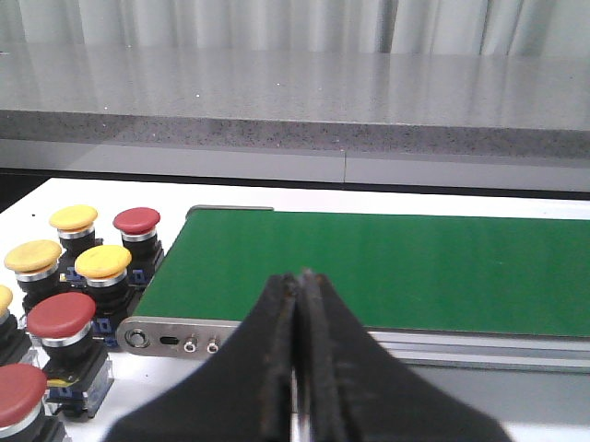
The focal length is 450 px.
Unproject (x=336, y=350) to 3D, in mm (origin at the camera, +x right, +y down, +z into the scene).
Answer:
(7, 26, 79)

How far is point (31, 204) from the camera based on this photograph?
571 mm

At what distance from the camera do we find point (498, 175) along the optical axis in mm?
604

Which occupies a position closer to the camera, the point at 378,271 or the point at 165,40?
the point at 378,271

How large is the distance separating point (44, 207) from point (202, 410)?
1.931 feet

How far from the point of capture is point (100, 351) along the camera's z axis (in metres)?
0.305

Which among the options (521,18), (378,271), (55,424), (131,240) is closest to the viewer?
(55,424)

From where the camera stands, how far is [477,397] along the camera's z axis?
1.036ft

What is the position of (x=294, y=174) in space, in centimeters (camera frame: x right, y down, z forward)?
(-0.2, -3.6, 63.2)

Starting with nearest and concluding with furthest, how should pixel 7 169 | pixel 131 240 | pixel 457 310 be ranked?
pixel 457 310, pixel 131 240, pixel 7 169

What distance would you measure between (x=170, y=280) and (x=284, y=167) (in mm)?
334

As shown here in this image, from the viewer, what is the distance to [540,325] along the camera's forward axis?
10.95 inches

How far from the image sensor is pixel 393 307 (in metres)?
0.294

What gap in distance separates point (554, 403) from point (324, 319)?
0.983 feet

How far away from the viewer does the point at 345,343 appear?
0.270 feet

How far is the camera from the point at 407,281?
1.047 ft

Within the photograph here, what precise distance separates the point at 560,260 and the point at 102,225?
463 millimetres

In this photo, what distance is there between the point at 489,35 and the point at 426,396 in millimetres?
1031

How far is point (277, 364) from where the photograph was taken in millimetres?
75

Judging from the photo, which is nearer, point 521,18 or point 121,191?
point 121,191

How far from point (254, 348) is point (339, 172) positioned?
1.809ft

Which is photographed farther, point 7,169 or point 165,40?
point 165,40

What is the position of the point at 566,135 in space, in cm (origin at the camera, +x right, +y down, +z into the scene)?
(33.0, -7.9, 55.6)
